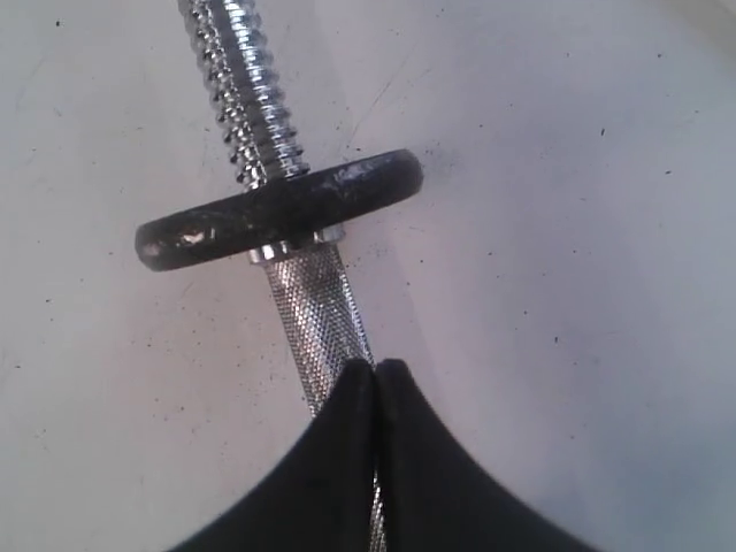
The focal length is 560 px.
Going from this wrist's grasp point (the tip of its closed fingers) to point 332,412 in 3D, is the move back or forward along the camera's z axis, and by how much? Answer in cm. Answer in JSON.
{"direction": "back", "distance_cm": 2.7}

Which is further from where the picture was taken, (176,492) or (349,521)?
(176,492)

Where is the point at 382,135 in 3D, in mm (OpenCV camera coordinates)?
(6, -45, 221)

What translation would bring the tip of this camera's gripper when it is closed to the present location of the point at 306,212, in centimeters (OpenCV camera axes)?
(-1.6, -4.1, 1.6)

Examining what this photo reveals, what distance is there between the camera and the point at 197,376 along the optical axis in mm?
232

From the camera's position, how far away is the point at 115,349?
229 millimetres

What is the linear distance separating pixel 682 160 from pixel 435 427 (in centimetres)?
20.0

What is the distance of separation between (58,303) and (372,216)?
0.13 m

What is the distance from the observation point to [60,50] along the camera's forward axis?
23.2cm

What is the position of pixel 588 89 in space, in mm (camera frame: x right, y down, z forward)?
(90, -66, 232)

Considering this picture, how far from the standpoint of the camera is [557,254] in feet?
0.75

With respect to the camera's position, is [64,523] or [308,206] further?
[64,523]

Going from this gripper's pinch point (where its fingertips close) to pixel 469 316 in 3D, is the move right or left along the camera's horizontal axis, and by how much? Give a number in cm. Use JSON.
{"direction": "right", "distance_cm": 4.0}

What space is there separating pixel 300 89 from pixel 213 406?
0.13m

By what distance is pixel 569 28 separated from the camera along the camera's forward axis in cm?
23.4

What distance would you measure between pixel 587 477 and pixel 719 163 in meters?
0.14

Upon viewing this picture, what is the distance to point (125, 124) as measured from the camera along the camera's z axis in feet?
0.76

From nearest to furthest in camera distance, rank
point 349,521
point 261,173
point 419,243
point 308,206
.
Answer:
point 349,521 < point 308,206 < point 261,173 < point 419,243

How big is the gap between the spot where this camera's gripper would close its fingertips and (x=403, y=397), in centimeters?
2.4

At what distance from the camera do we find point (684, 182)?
234 millimetres

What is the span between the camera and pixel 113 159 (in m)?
0.23

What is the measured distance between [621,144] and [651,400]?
4.14 inches

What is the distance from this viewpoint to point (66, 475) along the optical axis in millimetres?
226

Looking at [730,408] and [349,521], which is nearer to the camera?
[349,521]

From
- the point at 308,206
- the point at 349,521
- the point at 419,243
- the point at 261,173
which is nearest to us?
the point at 349,521

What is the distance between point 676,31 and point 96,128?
242 mm

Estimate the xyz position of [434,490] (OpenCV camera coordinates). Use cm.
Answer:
(0.8, 3.0, 7.1)
